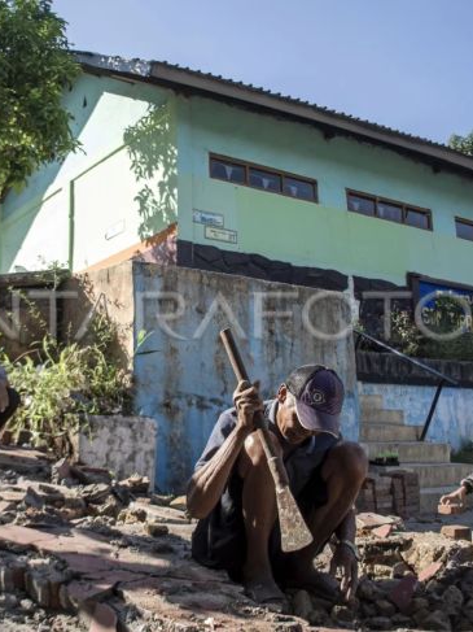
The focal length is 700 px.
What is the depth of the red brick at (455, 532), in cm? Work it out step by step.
Edge pixels: (440, 531), (471, 533)
Actual size ≈ 18.1 cm
Apparent size = √((471 - 440)² + (533 - 531)²) = 31 px
Distance = focal length · actual size / apparent size = 700 · 18.1 / 31 = 408.7 cm
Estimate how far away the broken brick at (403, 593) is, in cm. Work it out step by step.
Edge pixels: (411, 573), (400, 612)
Actual size ≈ 16.5 cm
Apparent size = √((411 - 400)² + (612 - 573)²) = 41 px
Distance = focal length · actual size / apparent size = 700 · 16.5 / 41 = 281.7 cm
